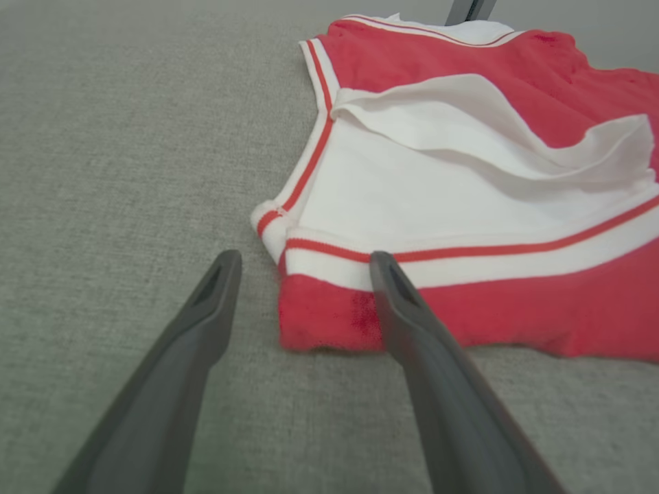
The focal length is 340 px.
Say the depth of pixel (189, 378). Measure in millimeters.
Around 68 mm
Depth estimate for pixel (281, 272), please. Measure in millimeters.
Around 111 mm
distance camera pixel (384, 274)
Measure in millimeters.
Around 92 mm
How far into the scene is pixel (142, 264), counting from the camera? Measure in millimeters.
Around 117 mm
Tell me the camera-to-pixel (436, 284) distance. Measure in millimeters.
Around 117 mm
